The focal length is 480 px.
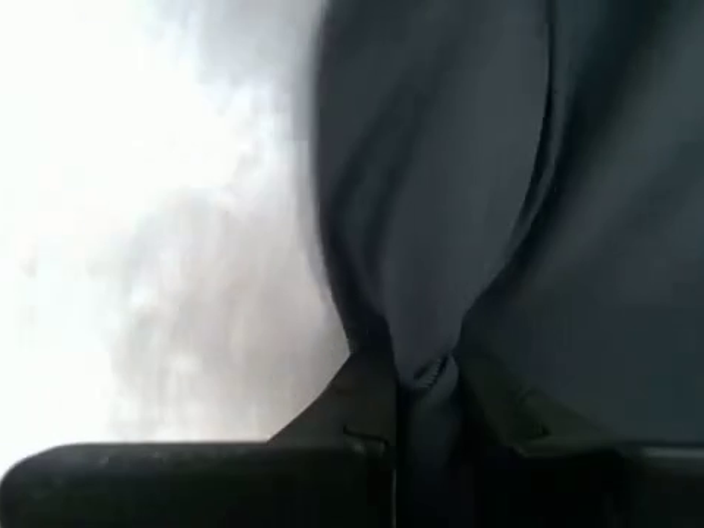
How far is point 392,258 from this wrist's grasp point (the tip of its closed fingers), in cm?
2.1

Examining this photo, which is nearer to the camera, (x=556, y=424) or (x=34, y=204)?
(x=556, y=424)

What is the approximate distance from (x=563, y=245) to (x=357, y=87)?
63 millimetres

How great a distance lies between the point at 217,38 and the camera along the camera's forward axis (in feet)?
0.342

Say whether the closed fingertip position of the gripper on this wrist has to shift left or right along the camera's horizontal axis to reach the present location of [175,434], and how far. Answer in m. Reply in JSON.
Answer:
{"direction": "left", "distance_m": 0.055}

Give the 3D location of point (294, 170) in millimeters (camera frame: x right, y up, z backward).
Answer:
(-13, 21, -108)

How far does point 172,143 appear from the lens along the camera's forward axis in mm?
106

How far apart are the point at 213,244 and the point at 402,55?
2.33 inches

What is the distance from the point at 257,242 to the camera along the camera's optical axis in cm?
10.8

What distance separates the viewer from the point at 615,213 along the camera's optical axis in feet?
0.380

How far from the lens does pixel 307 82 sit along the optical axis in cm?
10.8

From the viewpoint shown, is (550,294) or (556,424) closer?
(556,424)

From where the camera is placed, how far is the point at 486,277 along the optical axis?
11.1 centimetres

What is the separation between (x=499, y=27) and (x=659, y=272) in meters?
0.074

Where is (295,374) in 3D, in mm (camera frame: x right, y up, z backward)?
(-13, -26, -111)

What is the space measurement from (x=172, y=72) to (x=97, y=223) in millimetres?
37

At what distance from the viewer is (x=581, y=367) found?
0.392 feet

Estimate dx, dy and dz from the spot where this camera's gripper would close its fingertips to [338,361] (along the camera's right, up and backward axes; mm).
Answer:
(-18, -4, -2)

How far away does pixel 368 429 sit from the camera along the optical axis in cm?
6.1

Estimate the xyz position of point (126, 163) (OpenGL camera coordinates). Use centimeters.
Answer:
(-4.9, 2.2, -10.5)

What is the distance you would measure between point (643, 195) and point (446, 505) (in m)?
0.088

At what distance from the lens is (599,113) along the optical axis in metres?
0.114

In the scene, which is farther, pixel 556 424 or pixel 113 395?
pixel 113 395

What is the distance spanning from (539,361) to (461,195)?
0.153ft
